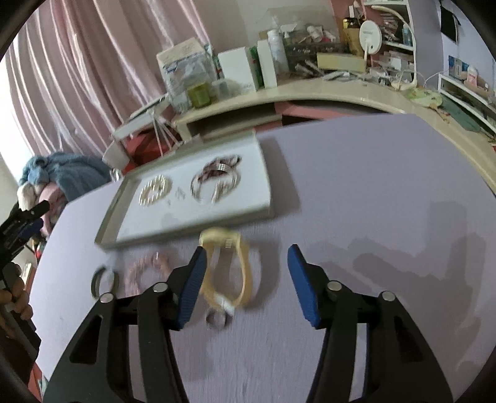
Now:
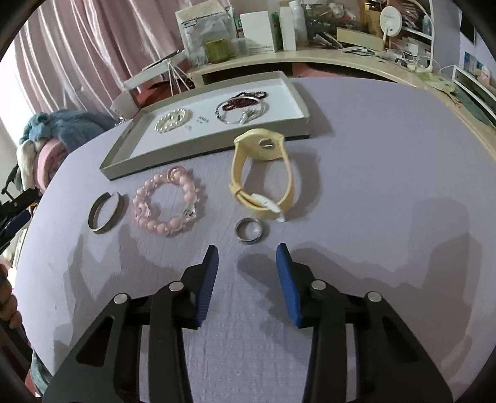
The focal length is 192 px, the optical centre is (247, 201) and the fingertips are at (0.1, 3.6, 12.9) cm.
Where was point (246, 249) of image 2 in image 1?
[214, 333]
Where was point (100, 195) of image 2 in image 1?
[98, 268]
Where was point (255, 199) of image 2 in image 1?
[216, 300]
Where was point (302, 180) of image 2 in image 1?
[263, 271]
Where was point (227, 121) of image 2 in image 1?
[201, 197]
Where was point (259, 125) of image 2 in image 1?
[223, 216]
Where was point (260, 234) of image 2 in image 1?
[224, 322]
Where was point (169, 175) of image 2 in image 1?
[152, 260]
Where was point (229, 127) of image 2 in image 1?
[202, 209]
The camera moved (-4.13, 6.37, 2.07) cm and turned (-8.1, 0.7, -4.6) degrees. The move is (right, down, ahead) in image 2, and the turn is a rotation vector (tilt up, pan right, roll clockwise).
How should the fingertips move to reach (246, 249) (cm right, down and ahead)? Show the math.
Match in image 1: (214, 333)
Lens distortion: too large to triangulate
Depth ~ 14.3 cm
Right of the camera = (x - centre x) * depth / focal length = (246 - 247) * 14.3 / 192 = -0.1 cm
Down from the camera = (y - centre y) * depth / focal length = (249 - 201) * 14.3 / 192 = 3.6 cm
Offset = (right, down, depth) - fingertips = (-0.1, 3.6, 14.3) - (0.1, 3.6, 12.9) = (-0.2, 0.0, 1.4) cm
Is that point where the fingertips would close? maybe
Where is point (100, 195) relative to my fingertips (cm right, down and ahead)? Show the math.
Match in image 1: (98, 268)
Lens distortion: too large to triangulate
Depth ~ 21.6 cm
Right of the camera ~ -21.1 cm
Down from the camera ~ -0.8 cm
Offset = (right, down, depth) - fingertips = (-21.1, -0.8, 21.6) - (0.1, 3.6, 12.9) = (-21.2, -4.4, 8.7) cm
Is that point where the fingertips would close? no
